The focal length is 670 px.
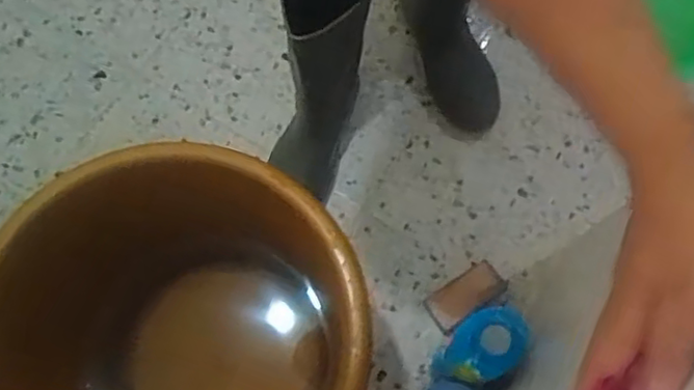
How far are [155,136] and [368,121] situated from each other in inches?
12.09

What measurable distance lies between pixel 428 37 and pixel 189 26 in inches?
14.17

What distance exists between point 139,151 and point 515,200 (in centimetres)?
54.3

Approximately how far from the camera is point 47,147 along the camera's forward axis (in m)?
0.958

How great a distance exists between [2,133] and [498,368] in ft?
2.453

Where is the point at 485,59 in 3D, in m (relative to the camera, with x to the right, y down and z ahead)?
(0.200, -0.196, 0.969)

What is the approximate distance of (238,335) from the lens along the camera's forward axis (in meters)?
0.910

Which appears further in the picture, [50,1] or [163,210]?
[50,1]

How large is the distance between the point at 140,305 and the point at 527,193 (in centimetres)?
53.0

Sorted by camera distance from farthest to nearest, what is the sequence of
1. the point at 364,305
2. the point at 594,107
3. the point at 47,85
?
the point at 47,85, the point at 364,305, the point at 594,107

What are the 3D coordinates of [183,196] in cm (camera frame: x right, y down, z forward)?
(-18.1, 0.2, 74.1)

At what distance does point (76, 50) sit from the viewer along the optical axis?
39.24 inches

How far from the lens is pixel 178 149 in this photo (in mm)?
592

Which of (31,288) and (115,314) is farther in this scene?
(115,314)

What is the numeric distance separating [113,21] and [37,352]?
55.4cm

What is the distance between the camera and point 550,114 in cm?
96.5

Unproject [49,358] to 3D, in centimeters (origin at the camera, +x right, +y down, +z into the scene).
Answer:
(-29.3, 16.1, 65.9)

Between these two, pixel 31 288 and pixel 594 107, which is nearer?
pixel 594 107

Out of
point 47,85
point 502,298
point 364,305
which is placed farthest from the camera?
point 47,85

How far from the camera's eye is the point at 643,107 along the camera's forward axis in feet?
1.030

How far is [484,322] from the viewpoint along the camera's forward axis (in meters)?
0.687

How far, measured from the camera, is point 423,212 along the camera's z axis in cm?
92.6

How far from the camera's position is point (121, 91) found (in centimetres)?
98.7
